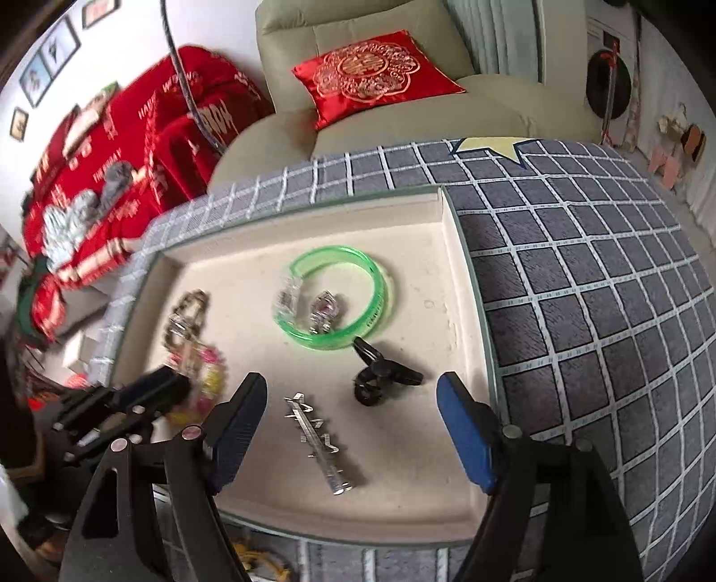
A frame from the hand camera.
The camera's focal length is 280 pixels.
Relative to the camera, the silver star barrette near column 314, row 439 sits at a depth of 136 millimetres.
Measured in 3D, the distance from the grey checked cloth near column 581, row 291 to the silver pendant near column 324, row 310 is 183 millimetres.
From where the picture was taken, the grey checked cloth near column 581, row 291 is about 143 millimetres away.
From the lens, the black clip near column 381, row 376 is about 138 millimetres away.
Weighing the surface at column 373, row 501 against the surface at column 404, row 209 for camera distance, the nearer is the surface at column 373, row 501.
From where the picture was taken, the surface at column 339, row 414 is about 148 millimetres away.
